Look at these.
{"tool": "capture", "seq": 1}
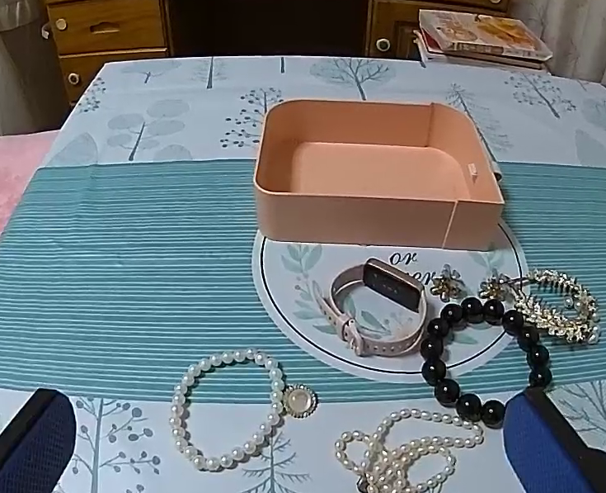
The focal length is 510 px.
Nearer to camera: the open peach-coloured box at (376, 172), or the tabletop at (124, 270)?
The tabletop
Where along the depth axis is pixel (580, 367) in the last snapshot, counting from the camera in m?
About 0.301 metres
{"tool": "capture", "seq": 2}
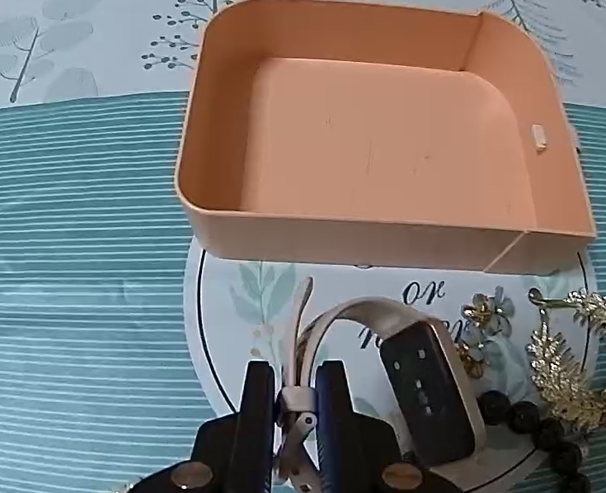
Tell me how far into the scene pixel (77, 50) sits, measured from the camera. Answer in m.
About 0.282 metres
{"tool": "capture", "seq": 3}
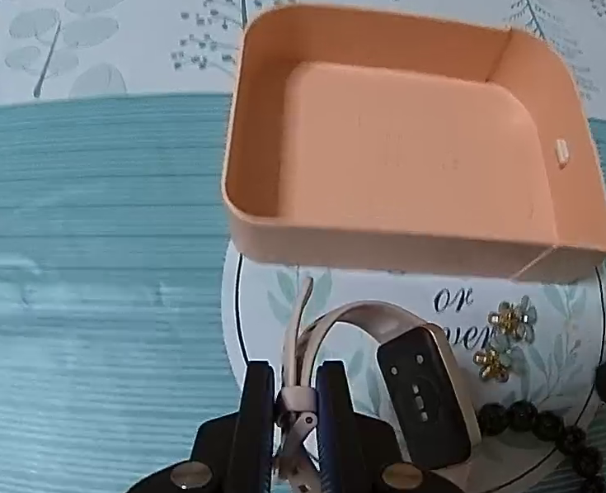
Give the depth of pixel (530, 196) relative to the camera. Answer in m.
About 0.261 metres
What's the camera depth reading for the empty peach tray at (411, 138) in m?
About 0.268 metres
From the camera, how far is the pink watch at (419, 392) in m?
About 0.141 metres
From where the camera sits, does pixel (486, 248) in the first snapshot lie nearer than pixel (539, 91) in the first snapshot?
Yes
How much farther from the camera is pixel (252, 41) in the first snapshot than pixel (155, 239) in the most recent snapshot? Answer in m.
1.236 metres
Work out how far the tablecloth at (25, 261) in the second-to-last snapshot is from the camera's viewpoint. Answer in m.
About 0.226 metres
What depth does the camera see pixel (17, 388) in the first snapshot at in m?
About 0.284 metres
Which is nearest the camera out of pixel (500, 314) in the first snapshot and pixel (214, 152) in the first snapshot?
Pixel (500, 314) in the first snapshot
